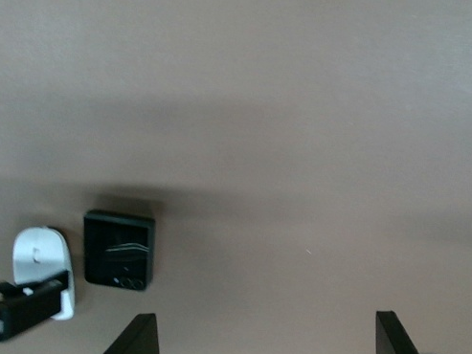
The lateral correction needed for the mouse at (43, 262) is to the left.
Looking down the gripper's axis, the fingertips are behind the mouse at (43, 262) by twenty-three centimetres.
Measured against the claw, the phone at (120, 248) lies left.
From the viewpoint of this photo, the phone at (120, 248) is thirty-nine centimetres away.
